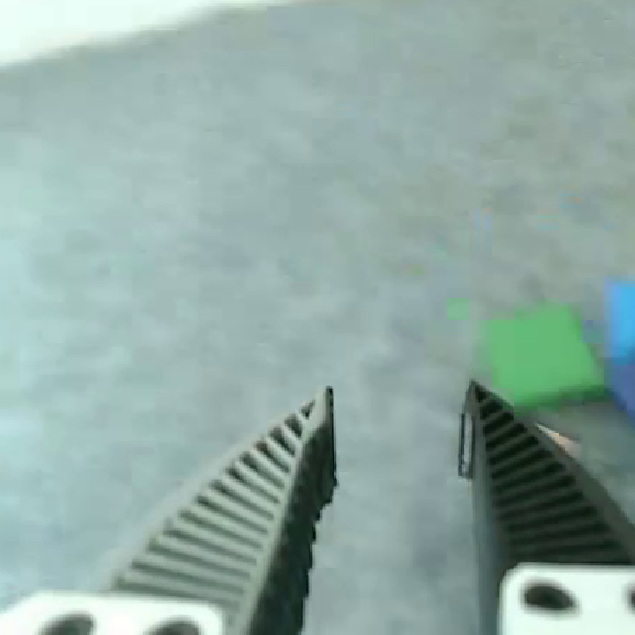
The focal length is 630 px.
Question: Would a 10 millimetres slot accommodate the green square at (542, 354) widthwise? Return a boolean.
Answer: False

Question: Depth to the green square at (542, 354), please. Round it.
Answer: 8 inches

